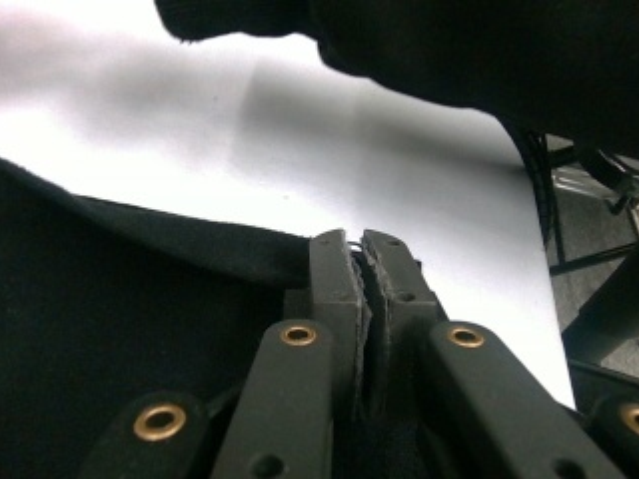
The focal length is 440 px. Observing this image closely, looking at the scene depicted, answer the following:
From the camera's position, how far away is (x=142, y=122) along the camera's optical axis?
0.655ft

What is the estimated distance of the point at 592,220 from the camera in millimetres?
1181

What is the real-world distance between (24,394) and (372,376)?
0.107 metres

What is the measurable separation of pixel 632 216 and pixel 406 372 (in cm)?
137.7

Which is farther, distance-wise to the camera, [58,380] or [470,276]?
[470,276]

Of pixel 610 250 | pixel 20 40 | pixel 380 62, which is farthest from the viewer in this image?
pixel 610 250

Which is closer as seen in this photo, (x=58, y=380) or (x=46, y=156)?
(x=58, y=380)

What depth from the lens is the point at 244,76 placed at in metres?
0.231

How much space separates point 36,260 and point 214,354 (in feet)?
0.237

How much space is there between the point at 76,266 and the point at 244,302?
60 millimetres

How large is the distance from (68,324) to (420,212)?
0.148 meters

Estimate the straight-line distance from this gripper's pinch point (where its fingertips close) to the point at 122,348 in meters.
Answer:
0.081

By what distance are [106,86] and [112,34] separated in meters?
0.043

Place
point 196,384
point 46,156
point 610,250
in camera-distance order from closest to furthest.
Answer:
point 196,384 → point 46,156 → point 610,250

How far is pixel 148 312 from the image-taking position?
146 millimetres

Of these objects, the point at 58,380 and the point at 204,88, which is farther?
the point at 204,88

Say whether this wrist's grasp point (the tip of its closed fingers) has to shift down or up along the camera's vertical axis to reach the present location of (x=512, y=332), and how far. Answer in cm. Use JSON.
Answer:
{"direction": "down", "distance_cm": 3.0}

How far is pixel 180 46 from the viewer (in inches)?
9.24

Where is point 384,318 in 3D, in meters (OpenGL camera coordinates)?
(0.012, -0.015, -0.081)

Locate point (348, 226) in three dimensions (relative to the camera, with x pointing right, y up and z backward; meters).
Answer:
(0.013, 0.006, -0.189)

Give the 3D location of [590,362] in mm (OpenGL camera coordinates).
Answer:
(268, -122, -429)

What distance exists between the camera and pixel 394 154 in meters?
0.220

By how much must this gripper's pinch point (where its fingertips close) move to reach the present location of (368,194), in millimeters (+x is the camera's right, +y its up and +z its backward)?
(14, 28, -87)

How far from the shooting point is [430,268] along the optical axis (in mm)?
185

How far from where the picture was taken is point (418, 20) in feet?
0.479

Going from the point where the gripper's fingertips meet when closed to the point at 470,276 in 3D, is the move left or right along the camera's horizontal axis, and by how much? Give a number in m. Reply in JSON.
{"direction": "right", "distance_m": 0.056}

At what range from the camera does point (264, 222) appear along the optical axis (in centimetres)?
18.2
